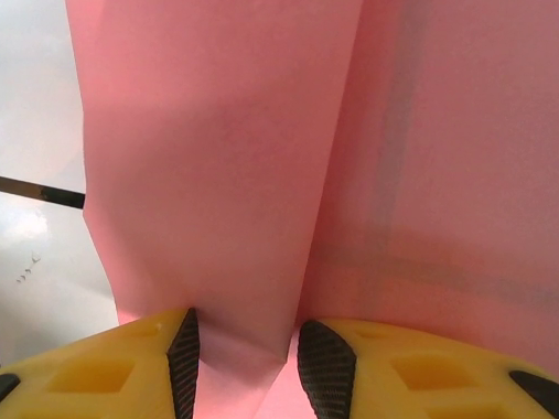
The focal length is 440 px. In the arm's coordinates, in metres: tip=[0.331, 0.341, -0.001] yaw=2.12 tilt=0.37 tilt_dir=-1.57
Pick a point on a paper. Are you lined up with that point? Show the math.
Paper: at (278, 52)
Where the gripper would land: (261, 328)
Offset right in the picture ~ 0.007 m
Offset up in the picture ~ 0.058 m
Picture right, in the arm's axes = (cos(yaw), sin(yaw)) = (cos(2.12), sin(2.12)) = (-0.522, 0.853)
Picture up, in the arm's axes = (-sin(yaw), cos(yaw)) = (-0.853, -0.522)
Move = offset right * picture right + offset up * picture up = 0.007 * (-0.522, 0.853) + 0.058 * (-0.853, -0.522) = (-0.053, -0.024) m
New position = tip + move = (0.331, 0.341) + (-0.053, -0.024) = (0.278, 0.317) m
Distance to move = sqrt((-0.053)**2 + (-0.024)**2) = 0.058 m
Lined up (within 0.02 m)? 0.058 >= 0.02, so no
